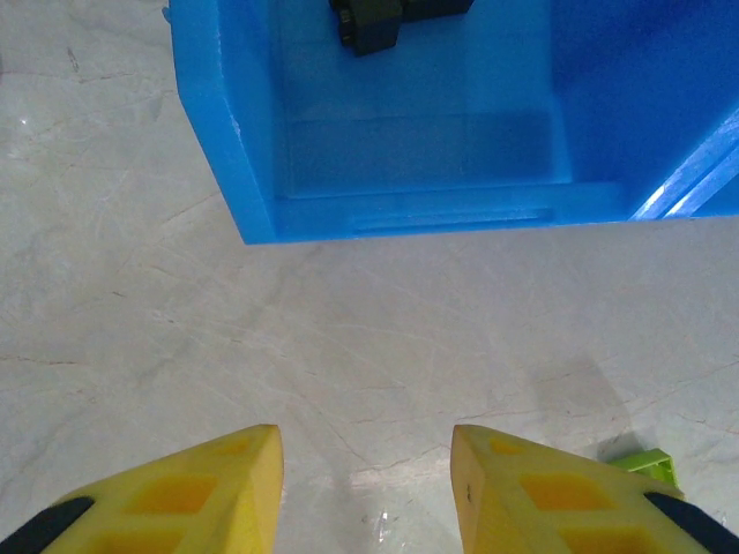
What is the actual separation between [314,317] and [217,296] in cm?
4.7

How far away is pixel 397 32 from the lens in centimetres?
19.1

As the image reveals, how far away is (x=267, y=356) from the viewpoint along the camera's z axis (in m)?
0.221

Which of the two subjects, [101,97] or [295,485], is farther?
[295,485]

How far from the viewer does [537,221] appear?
0.553 ft

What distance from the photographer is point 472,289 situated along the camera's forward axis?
0.733 ft

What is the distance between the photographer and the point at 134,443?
0.222 metres

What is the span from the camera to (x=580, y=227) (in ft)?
0.733

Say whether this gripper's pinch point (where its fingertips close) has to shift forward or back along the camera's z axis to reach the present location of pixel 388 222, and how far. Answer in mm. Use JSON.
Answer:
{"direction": "forward", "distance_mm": 70}

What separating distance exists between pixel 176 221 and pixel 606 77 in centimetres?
19.2

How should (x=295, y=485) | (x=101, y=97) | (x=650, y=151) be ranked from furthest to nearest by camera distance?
1. (x=295, y=485)
2. (x=101, y=97)
3. (x=650, y=151)

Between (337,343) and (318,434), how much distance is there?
0.048 metres

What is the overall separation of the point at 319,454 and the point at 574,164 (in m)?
0.184

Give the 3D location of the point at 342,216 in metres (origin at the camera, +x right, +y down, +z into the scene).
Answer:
(-0.007, -0.022, 0.161)

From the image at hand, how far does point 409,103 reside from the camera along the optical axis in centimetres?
21.0

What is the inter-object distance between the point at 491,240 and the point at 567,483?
16.3cm

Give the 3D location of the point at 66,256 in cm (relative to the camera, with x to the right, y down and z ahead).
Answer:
(-13.9, -1.0, 21.1)

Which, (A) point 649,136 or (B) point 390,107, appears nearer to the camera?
(A) point 649,136

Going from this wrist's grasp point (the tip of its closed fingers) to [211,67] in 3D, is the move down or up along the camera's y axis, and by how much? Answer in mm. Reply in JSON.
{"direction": "up", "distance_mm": 82}

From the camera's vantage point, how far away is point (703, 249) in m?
0.228

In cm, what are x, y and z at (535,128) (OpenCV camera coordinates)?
(8.2, -7.1, 21.4)

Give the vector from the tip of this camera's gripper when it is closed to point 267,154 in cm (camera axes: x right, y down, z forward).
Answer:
(-3.3, -7.7, 5.8)

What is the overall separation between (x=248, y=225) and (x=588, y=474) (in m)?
0.118

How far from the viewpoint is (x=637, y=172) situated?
157mm

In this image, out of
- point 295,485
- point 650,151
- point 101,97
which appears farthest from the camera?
point 295,485

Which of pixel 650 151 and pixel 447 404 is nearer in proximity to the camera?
pixel 650 151

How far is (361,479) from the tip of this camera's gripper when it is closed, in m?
0.153
